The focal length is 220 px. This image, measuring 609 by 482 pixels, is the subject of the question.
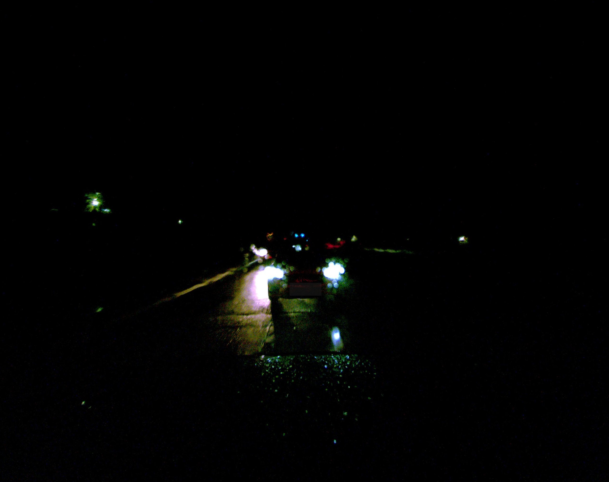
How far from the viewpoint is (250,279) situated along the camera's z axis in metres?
10.0

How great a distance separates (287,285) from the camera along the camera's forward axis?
195 inches

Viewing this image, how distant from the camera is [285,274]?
515 centimetres

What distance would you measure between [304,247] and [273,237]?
215 feet

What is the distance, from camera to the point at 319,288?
17.1 ft

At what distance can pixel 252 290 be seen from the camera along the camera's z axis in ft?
25.6

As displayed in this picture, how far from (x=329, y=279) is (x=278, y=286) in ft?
4.40

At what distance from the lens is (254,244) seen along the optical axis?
66.5 meters

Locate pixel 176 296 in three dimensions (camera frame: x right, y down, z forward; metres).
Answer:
(-3.98, 1.72, 6.76)

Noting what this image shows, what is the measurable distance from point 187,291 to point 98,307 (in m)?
2.19

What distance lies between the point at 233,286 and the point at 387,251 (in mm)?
17010

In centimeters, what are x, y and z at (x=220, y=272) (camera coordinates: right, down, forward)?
(-440, 165, 1134)

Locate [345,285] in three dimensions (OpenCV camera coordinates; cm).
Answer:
(158, 168, 833)

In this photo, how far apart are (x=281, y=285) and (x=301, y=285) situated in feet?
1.52

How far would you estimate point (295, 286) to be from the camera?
5.23m

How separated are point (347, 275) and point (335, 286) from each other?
17.4 ft

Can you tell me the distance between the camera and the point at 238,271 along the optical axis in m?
13.3

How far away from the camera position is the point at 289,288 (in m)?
5.04
